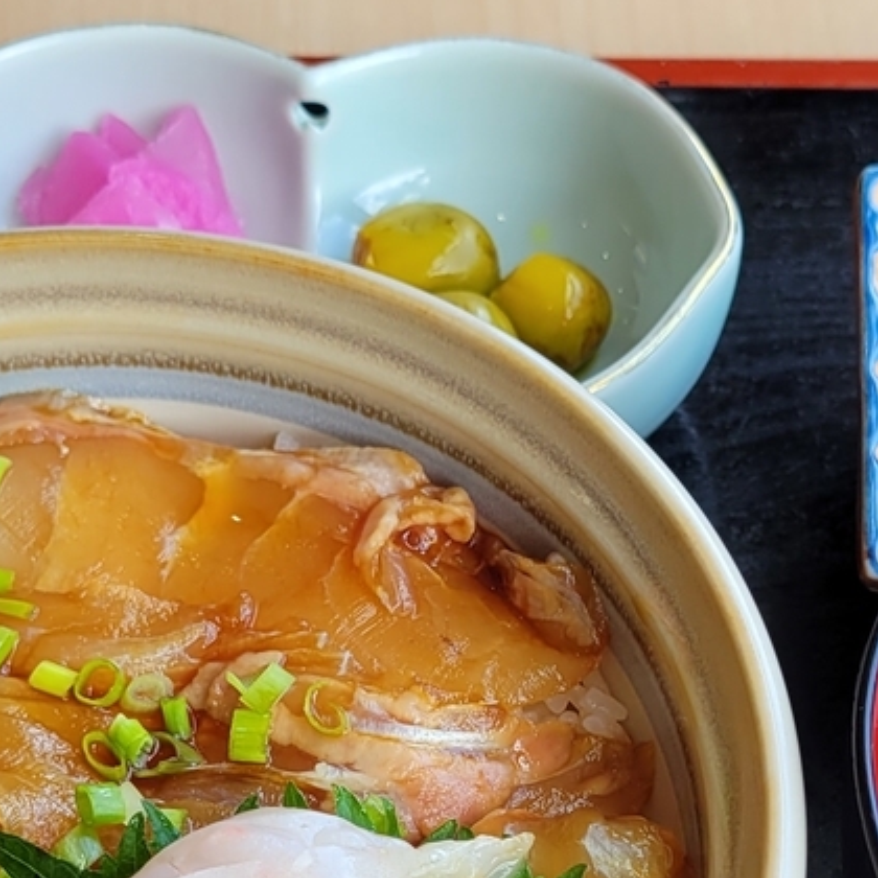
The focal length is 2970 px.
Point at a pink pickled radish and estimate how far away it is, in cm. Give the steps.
Location: (134, 180)
Endpoints: (19, 191), (224, 178)
Size in pixels = sqrt((224 - 19)**2 + (191 - 178)**2) = 205 px
True size ~ 3.2 cm
Depth = focal length * true size / size in pixels = 2970 * 3.2 / 205 = 46.4 cm
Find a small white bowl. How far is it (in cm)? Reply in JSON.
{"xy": [350, 168], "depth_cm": 47.3}
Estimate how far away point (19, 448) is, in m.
0.39
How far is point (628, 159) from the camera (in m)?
0.46
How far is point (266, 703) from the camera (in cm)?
37.6
